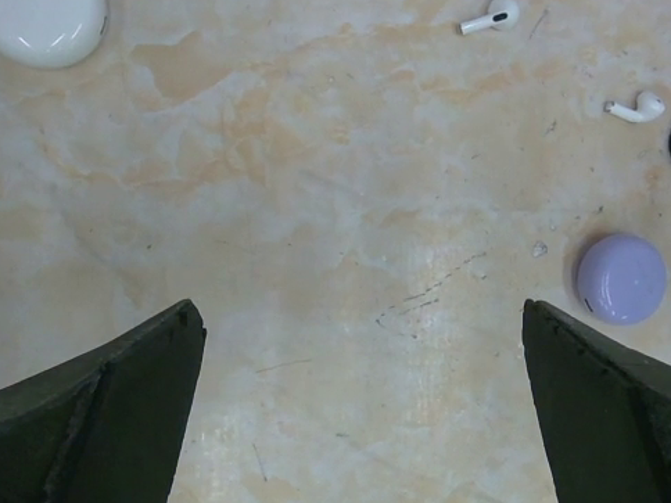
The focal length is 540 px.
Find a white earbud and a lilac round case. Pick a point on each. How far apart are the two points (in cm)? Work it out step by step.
White earbud: at (650, 107), depth: about 29.6 cm
Lilac round case: at (623, 272), depth: about 28.1 cm
Offset across the image: about 9.3 cm
Depth offset = 29.6 - 28.1 = 1.5 cm
Straight-line distance = sqrt(offset across the image^2 + depth offset^2) = sqrt(9.3^2 + 1.5^2) = 9.4 cm
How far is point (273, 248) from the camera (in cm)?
25.6
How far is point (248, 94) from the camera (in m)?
0.251
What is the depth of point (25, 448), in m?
0.071
